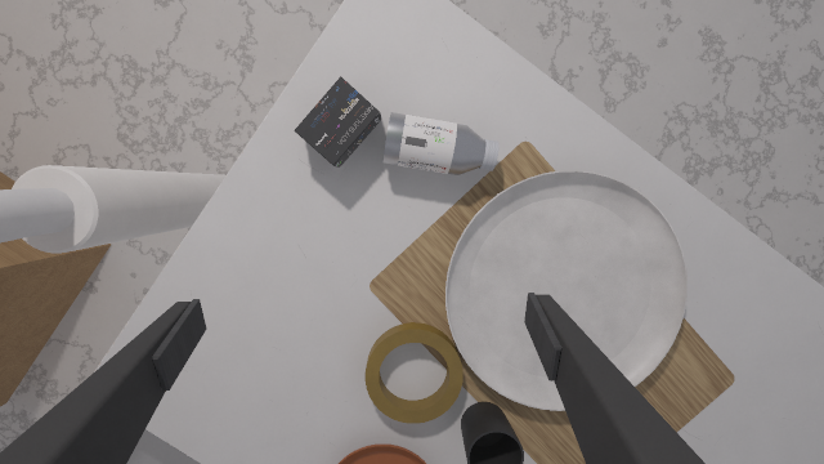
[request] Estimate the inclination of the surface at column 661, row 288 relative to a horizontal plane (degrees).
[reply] 21 degrees
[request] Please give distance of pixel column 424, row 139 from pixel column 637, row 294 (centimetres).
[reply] 29.6 centimetres
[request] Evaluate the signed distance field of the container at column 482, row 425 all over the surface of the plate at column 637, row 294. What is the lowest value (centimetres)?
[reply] 1.9 centimetres
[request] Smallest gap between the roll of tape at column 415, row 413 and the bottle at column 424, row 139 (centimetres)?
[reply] 16.6 centimetres
